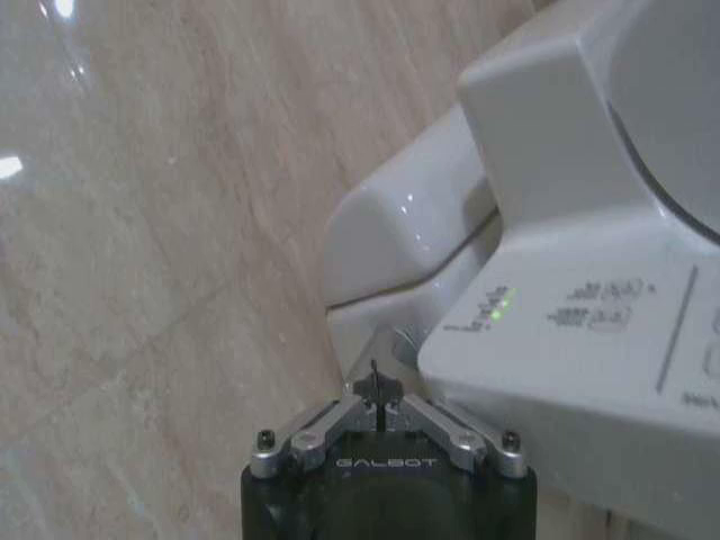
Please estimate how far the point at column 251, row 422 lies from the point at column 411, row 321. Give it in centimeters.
approximately 24.7 cm

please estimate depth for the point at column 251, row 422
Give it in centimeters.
approximately 42.9 cm

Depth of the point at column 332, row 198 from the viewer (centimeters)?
approximately 53.4 cm

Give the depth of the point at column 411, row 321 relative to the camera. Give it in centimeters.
approximately 28.0 cm

